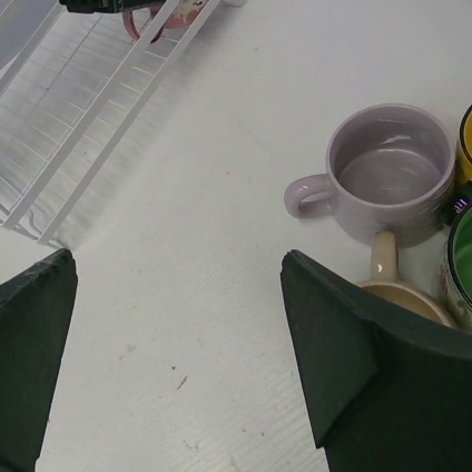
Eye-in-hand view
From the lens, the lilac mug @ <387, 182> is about 401 mm away.
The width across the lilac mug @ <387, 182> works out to 92 mm.
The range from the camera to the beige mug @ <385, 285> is 294 mm.
